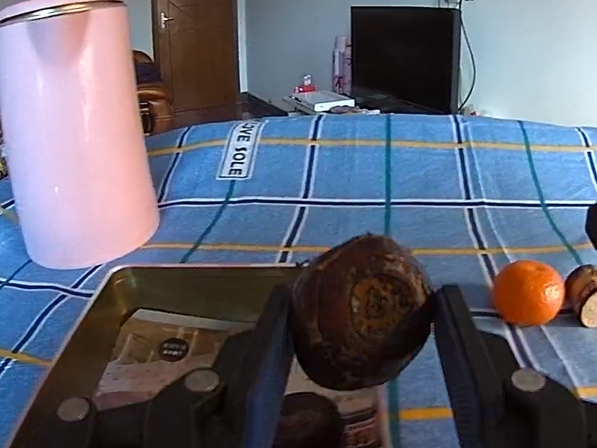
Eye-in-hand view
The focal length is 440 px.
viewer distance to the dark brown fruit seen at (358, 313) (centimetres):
10.5
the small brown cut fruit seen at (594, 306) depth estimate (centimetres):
24.8
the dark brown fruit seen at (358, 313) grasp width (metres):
0.040
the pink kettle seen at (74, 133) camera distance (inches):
11.1
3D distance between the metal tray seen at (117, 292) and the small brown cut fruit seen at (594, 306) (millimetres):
297
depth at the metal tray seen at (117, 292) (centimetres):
23.1
